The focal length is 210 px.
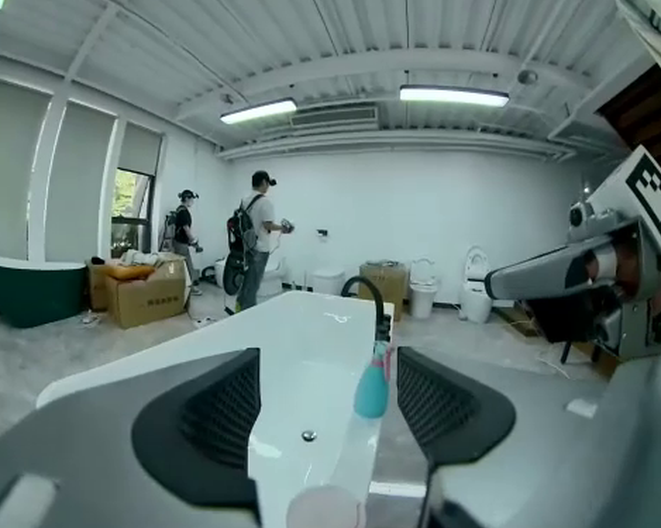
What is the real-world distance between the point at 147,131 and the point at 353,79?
309.0 cm

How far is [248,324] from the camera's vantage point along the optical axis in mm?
989

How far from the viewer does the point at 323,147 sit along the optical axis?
329.1 cm

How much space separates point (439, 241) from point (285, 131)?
299.7cm

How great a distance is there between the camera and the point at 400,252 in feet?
10.398

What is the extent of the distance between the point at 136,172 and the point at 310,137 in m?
2.748

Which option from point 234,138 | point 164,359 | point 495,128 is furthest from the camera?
point 234,138

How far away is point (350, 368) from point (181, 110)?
382.6 centimetres

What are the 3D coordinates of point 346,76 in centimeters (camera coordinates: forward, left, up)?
(190.6, -18.4, 211.2)

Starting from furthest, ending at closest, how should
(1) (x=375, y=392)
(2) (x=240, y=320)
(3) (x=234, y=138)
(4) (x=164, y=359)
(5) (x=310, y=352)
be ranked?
(3) (x=234, y=138) > (5) (x=310, y=352) > (2) (x=240, y=320) > (4) (x=164, y=359) > (1) (x=375, y=392)

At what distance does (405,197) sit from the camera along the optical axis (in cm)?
307.6

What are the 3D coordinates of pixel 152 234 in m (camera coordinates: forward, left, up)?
(2.744, 2.790, 0.437)

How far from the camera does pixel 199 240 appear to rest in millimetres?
3516

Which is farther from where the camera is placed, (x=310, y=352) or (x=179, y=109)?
(x=179, y=109)

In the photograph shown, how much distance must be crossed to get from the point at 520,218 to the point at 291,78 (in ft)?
12.050

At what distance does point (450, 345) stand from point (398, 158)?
8.959 ft

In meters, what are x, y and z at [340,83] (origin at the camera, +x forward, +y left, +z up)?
(2.057, -0.127, 2.151)

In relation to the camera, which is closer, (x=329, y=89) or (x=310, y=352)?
(x=310, y=352)

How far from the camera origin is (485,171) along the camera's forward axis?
2.680m

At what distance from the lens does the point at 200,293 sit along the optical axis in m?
2.871

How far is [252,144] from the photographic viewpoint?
3.216m

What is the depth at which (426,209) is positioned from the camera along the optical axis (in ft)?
9.856

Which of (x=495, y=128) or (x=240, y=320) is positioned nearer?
(x=240, y=320)
